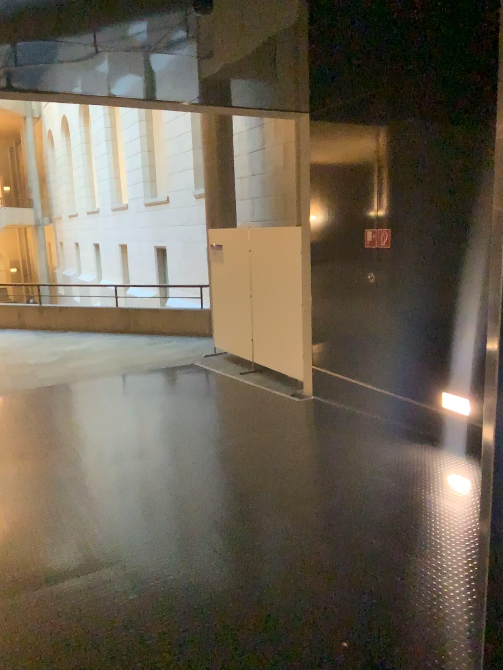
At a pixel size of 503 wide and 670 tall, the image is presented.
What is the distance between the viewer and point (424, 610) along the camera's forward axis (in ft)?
7.57

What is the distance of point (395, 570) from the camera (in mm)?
2580

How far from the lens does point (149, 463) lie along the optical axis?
13.4 ft

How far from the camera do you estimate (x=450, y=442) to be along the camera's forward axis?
13.7ft

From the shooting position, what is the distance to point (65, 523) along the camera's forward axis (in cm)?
325

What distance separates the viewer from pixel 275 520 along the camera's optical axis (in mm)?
3123

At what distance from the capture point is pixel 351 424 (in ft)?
15.7

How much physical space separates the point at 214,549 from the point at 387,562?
0.87 metres

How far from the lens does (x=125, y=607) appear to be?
2436 millimetres

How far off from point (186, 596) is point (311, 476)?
4.69ft

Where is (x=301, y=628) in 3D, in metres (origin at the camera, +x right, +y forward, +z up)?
(0.20, 2.22, -1.20)

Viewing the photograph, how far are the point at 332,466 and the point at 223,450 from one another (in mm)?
875

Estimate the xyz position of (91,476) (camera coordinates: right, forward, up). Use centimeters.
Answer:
(-111, 389, -104)

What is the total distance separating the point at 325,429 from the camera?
4.66 m

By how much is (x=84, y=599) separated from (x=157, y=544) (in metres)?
0.53

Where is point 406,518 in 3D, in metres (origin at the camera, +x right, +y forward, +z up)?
(0.84, 3.03, -1.03)
